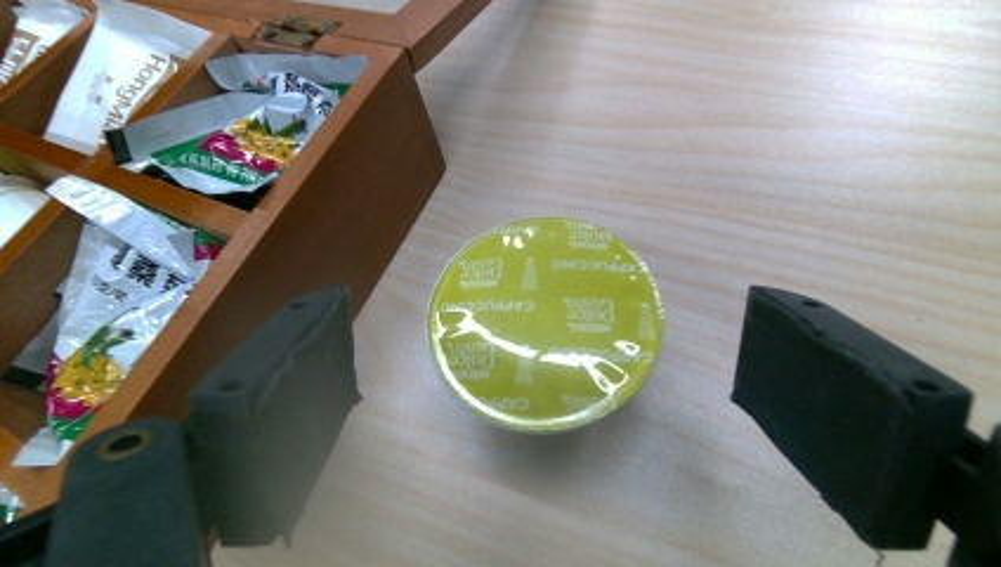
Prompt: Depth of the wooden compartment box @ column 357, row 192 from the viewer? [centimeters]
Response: 14.6

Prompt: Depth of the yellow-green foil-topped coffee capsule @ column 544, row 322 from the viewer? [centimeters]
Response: 11.4

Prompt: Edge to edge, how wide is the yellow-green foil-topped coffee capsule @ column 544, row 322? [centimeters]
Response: 5.2

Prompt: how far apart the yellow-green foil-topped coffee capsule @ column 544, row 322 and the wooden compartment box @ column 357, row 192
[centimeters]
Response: 6.9

